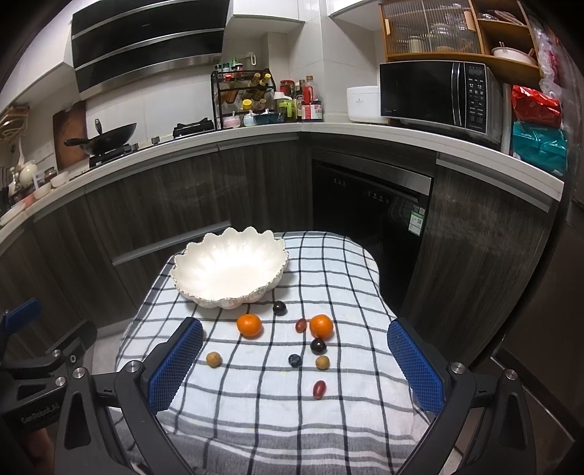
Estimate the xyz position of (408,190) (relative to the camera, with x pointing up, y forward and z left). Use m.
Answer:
(0.173, 0.560, -0.321)

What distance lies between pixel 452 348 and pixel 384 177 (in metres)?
0.579

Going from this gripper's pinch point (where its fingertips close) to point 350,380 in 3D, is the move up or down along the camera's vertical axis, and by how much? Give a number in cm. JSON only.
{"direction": "down", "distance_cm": 16.1}

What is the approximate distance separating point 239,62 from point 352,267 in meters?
1.307

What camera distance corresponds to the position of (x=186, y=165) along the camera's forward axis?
29.52 inches

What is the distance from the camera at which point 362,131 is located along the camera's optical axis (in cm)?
59.1

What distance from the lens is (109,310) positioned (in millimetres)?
813

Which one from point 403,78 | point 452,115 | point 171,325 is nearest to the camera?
point 171,325

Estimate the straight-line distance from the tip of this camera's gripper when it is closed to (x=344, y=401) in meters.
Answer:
0.237

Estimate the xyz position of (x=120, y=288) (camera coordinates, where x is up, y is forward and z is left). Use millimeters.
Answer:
(-171, 811, 812)

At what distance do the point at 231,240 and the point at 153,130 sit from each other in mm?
1031

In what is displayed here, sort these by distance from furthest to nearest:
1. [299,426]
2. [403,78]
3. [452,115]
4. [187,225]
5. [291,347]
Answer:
1. [187,225]
2. [403,78]
3. [452,115]
4. [291,347]
5. [299,426]

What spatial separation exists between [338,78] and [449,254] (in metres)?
0.995

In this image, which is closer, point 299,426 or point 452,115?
point 299,426

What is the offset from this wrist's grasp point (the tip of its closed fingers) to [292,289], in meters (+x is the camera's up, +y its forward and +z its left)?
(-0.048, 0.374, 0.006)

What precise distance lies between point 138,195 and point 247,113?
70.6cm

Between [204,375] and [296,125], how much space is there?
3.070 ft

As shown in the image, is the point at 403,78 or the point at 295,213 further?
the point at 295,213

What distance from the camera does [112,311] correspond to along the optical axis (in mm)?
825

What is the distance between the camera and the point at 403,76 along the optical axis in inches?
21.38

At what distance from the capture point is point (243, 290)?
0.502 metres

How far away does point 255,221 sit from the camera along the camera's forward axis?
1.017 meters

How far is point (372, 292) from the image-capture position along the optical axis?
0.469 meters

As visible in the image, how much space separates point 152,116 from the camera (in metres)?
0.945

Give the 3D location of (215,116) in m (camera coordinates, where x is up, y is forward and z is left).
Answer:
(0.805, 1.101, 0.471)

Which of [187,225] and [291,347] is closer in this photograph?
[291,347]

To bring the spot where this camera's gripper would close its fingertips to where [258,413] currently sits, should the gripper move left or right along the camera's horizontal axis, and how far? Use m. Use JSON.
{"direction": "left", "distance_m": 0.055}
